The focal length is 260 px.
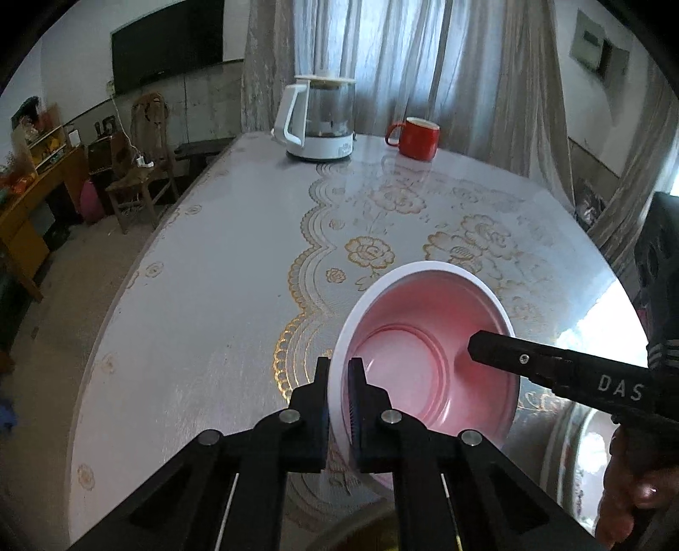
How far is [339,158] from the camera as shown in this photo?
1.494 ft

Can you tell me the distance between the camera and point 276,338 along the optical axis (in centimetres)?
21.1

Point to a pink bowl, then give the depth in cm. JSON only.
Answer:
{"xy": [424, 364], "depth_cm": 15.2}

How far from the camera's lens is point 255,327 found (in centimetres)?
21.6

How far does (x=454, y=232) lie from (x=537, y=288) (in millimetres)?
148

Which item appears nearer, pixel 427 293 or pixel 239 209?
pixel 427 293

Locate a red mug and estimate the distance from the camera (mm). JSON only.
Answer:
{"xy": [418, 137], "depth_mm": 465}

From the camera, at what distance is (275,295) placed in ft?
0.786

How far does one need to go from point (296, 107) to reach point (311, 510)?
503 millimetres

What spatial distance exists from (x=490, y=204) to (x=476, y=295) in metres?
0.406

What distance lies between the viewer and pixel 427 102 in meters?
1.227

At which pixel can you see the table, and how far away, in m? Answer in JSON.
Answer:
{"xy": [191, 318], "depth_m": 0.213}

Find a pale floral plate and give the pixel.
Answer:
[590, 457]

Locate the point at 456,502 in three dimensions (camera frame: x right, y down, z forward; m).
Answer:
(0.035, 0.060, 0.051)

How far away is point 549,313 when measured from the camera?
26.0 centimetres

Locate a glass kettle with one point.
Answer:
(318, 122)

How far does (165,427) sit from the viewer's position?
14.9cm

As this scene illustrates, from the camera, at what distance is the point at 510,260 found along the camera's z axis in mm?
317

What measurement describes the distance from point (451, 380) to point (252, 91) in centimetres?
177.6

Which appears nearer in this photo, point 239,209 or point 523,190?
point 239,209

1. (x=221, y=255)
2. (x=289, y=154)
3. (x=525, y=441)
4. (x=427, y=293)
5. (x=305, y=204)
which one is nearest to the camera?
(x=427, y=293)

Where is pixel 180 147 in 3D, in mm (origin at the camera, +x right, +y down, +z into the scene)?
(-1121, -1055, 1387)
